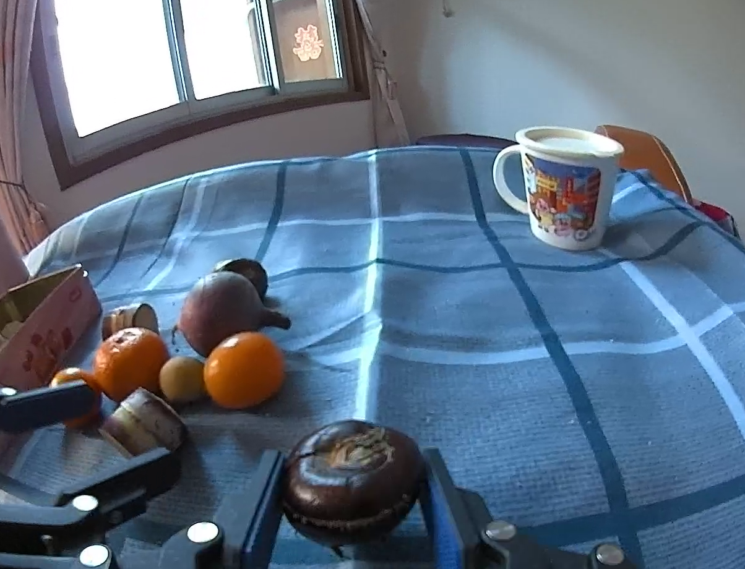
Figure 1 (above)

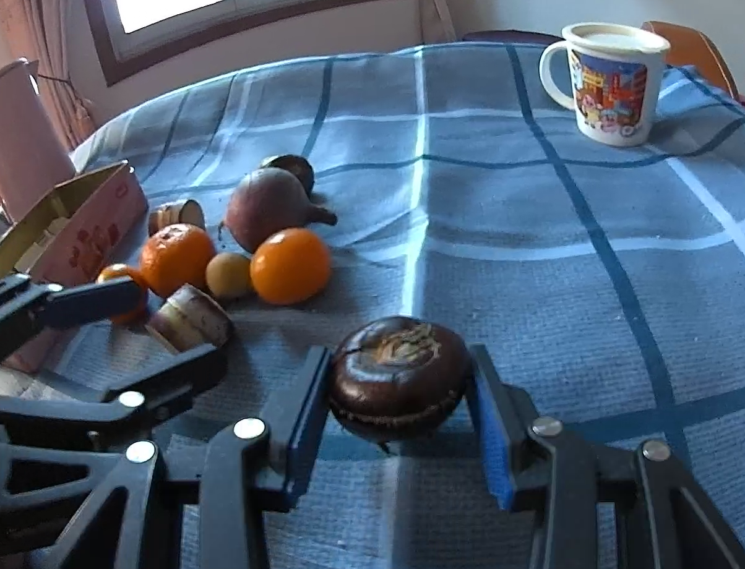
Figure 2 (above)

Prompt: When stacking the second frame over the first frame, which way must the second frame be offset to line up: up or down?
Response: down

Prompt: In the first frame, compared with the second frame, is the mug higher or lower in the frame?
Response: lower

